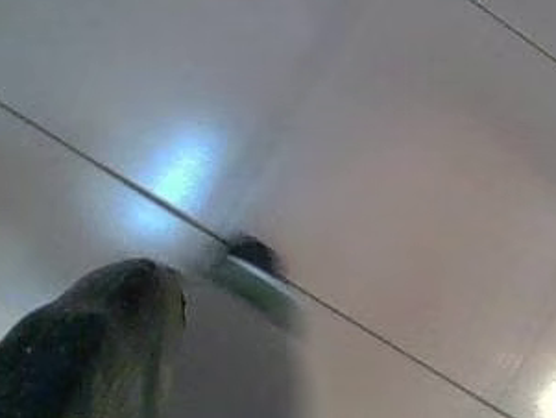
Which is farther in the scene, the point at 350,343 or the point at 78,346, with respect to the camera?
the point at 350,343

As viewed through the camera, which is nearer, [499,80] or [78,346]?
[78,346]

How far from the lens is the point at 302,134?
2.174ft

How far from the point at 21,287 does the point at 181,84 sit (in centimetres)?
22.1

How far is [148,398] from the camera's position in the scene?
0.284 feet

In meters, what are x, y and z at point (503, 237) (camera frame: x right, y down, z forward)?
(0.216, 0.027, 0.685)

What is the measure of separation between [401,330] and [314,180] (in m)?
0.16

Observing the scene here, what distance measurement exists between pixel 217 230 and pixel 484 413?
0.31 m

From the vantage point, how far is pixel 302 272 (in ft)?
2.15

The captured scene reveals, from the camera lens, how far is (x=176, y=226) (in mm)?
648

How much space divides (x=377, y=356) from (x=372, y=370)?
0.01 meters

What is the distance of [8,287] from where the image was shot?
0.64 meters

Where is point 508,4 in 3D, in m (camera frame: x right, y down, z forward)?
(0.213, -0.188, 0.666)

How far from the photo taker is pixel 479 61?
2.212ft

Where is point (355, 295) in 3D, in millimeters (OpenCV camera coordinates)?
(72, 79, 669)

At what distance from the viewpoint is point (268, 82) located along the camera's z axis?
661mm

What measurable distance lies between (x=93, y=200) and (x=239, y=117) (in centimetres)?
14.5

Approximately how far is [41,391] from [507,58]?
2.215 feet

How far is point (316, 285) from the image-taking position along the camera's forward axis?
0.66m

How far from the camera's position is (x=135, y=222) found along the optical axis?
0.65 m

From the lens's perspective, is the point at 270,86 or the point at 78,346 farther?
the point at 270,86
